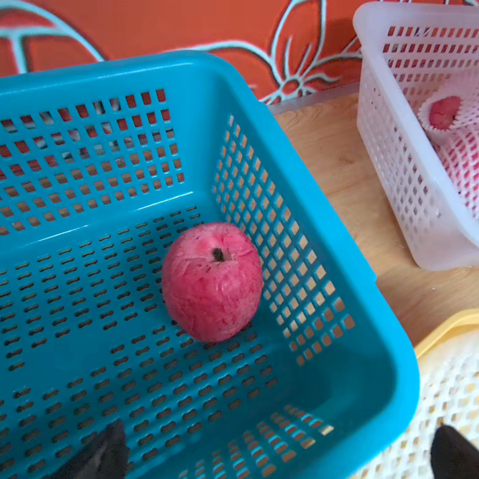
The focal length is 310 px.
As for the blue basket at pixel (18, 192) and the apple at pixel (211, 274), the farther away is the blue basket.
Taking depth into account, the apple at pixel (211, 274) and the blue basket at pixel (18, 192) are six inches apart.
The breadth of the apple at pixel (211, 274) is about three inches.
